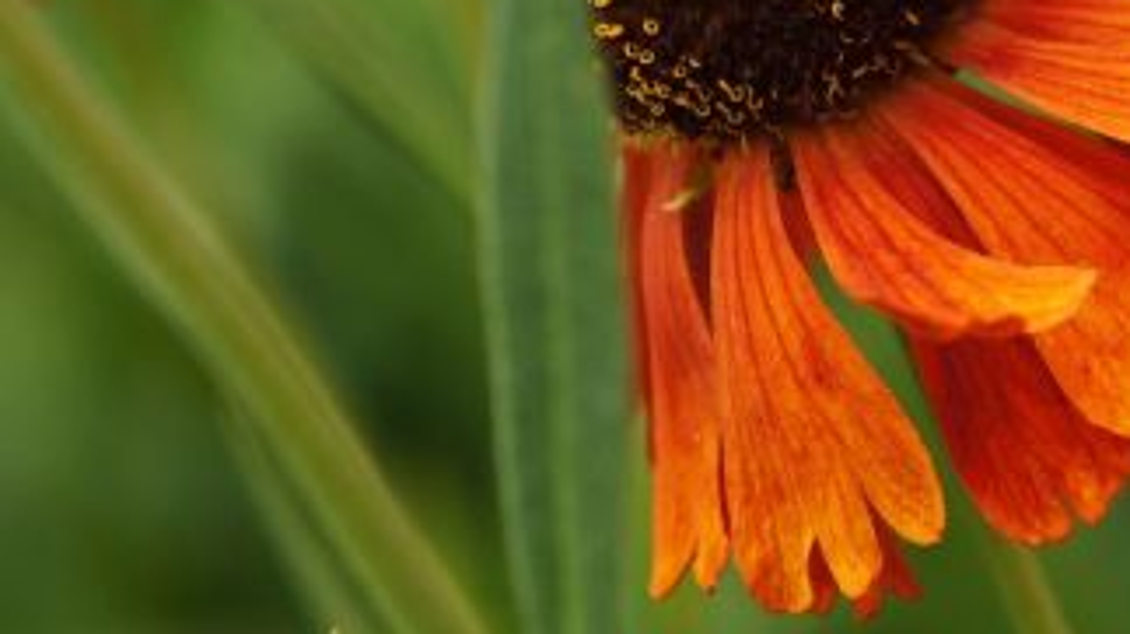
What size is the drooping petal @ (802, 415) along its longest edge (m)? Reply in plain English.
Around 0.017 metres, longest side.

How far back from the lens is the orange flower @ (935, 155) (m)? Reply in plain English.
That's 0.237 metres.

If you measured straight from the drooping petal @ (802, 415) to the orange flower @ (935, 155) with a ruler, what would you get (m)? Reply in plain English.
The distance is about 0.019 metres.

